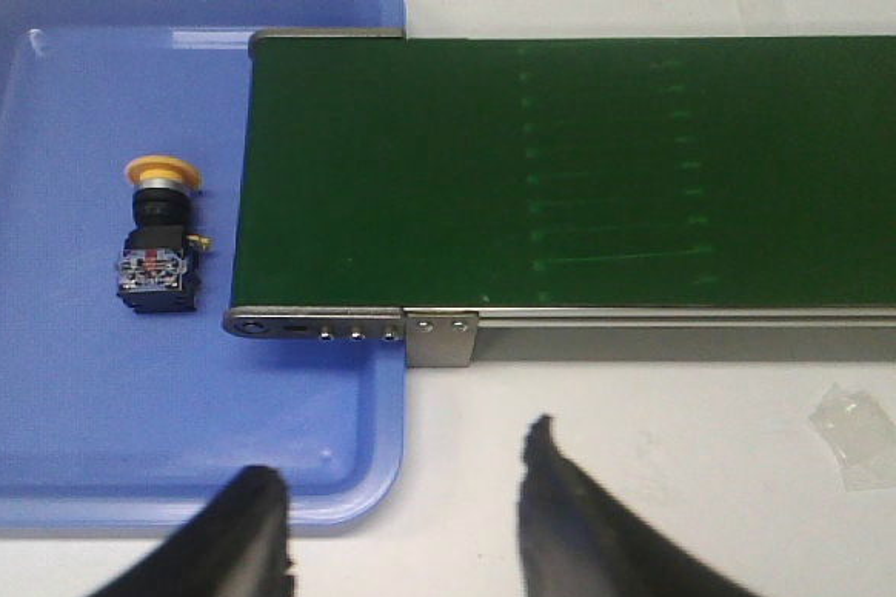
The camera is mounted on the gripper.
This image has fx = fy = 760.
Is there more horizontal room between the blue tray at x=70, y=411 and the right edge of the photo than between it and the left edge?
Yes
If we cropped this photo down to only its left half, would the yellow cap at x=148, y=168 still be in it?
Yes
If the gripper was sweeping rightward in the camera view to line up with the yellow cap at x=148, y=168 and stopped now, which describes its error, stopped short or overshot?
Overshot
